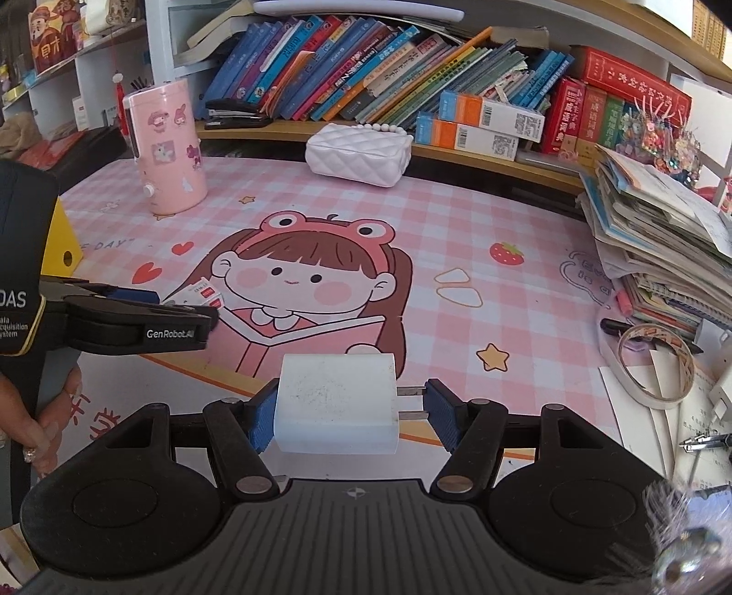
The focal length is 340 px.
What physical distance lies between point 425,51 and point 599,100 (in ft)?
0.960

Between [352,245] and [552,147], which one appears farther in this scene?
[552,147]

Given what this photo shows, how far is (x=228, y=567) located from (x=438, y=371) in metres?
0.205

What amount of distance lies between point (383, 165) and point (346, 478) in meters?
0.335

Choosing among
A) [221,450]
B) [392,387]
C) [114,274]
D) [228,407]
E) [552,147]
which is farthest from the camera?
[552,147]

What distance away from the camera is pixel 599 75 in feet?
1.071

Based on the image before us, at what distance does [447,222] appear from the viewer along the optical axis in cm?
36.5

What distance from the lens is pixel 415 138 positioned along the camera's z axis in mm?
441

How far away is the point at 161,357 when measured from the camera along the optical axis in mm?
226

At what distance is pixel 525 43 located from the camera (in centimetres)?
36.3

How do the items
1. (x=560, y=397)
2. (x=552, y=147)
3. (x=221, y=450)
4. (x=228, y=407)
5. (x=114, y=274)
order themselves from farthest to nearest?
(x=552, y=147) > (x=114, y=274) > (x=560, y=397) > (x=228, y=407) > (x=221, y=450)

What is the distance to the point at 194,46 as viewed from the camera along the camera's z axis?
0.429 meters

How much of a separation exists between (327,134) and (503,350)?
34.2 cm

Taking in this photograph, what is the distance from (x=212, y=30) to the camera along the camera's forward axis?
40.0cm

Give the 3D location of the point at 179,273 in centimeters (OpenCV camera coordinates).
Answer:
(-16.7, -3.0, 29.6)

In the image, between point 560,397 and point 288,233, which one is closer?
point 560,397

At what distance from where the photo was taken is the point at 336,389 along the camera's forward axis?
125 millimetres

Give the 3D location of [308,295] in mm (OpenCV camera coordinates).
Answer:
(-37, -7, 276)

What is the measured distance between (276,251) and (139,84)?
829mm

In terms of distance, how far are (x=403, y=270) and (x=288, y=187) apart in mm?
212

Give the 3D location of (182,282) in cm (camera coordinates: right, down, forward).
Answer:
(-15.8, -2.0, 28.7)

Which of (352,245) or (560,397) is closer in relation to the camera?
(560,397)

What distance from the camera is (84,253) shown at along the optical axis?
32.5 centimetres
